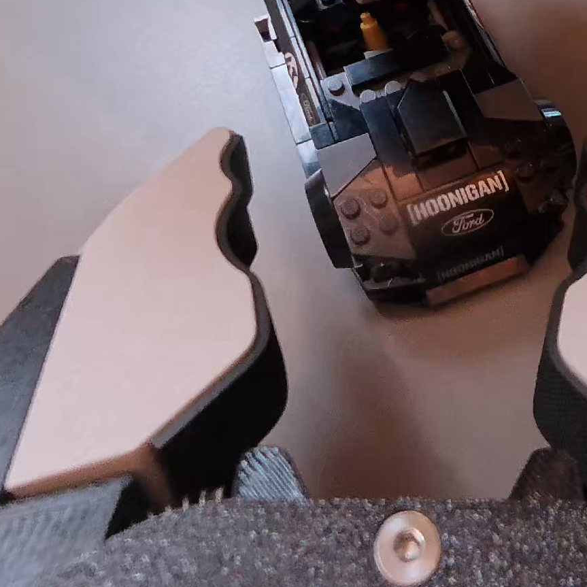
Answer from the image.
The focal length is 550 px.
How far is the point at (547, 341) from where the picture was taken? Report lengths in m. Roughly is fine.
Seen from the camera, the point at (547, 341) lies at a depth of 0.07 m.
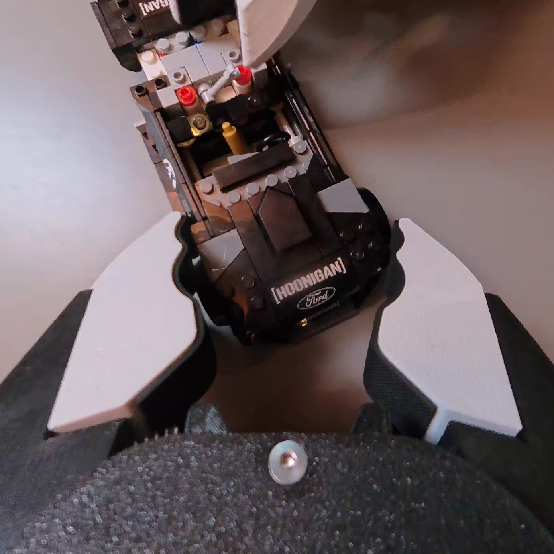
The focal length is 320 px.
How far is the point at (464, 402) from where the picture was taken? Report lengths in m. Roughly is fine.
Seen from the camera, the point at (464, 402) lies at a depth of 0.06 m.
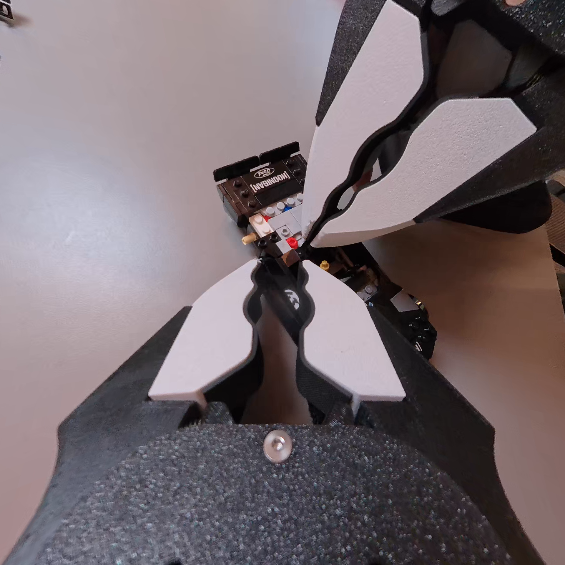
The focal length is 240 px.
How far is the point at (26, 426) from where the picture was taken? Report lengths in m. Roughly is fine.
Seen from the camera, the point at (26, 426) lies at a depth of 0.11 m.
